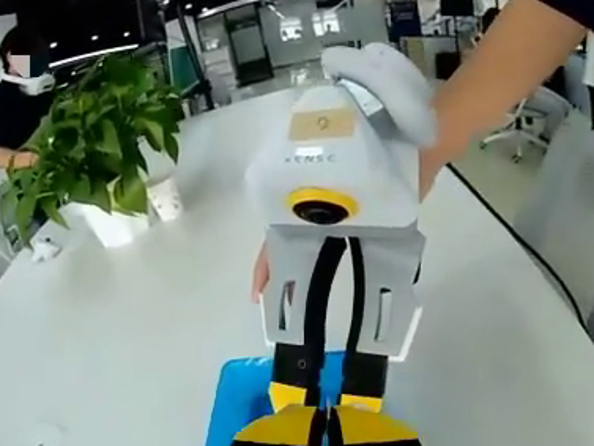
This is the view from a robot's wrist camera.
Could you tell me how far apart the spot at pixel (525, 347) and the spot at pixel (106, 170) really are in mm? 609
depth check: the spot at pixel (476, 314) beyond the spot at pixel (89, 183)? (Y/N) N
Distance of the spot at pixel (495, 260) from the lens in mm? 332
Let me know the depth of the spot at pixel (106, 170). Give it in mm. 481
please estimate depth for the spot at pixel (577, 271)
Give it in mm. 270
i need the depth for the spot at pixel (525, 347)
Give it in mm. 233
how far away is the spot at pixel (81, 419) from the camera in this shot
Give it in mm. 269
